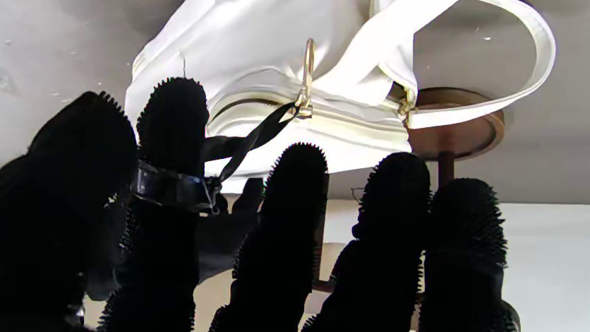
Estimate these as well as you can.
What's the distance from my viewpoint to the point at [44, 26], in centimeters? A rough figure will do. about 33cm
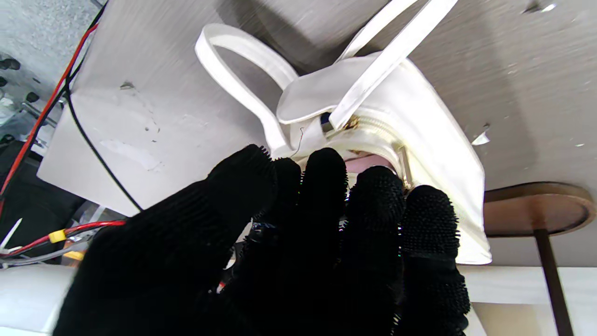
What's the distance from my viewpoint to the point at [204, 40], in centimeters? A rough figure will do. about 19cm
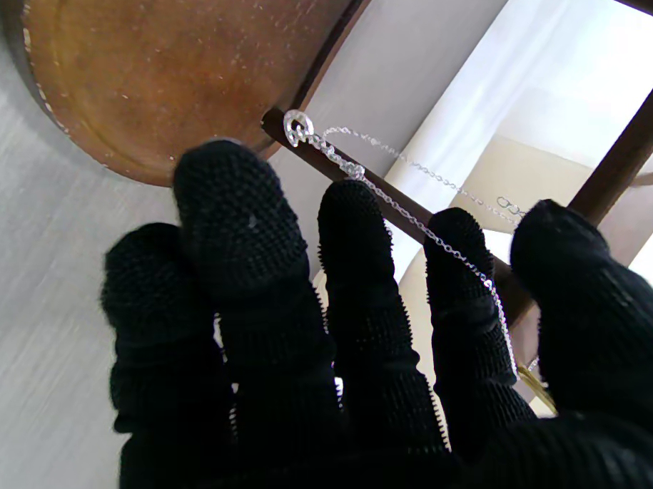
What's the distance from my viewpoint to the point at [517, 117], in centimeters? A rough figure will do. about 35cm
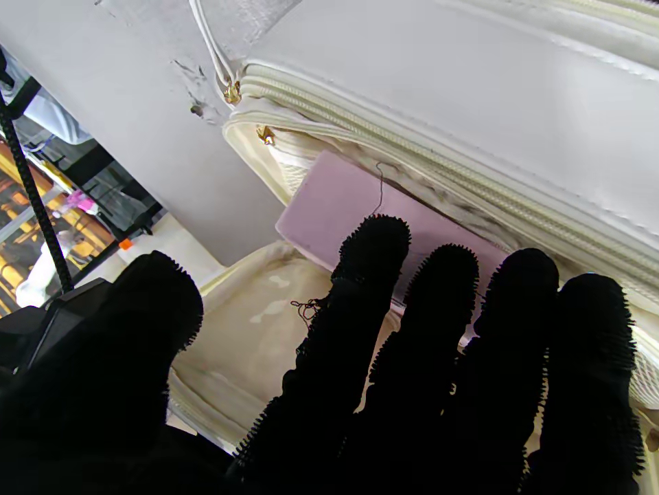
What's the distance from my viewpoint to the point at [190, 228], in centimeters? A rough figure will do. about 90cm
